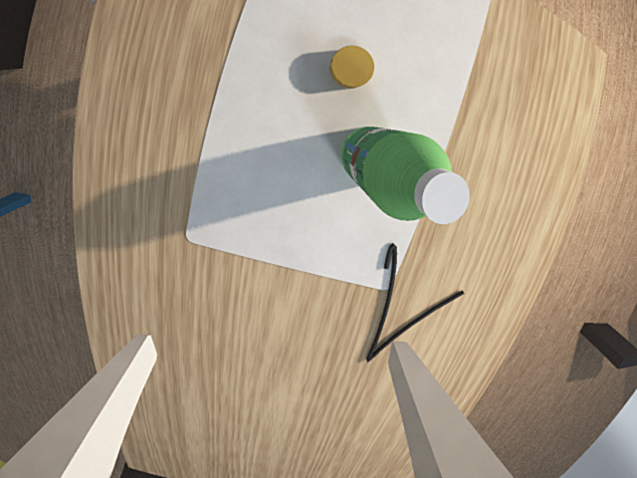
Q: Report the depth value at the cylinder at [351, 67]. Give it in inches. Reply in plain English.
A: Around 11.8 inches.
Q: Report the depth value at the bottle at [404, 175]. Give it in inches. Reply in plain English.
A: Around 7.8 inches.
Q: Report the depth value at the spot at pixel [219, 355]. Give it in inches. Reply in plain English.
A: Around 17.4 inches.
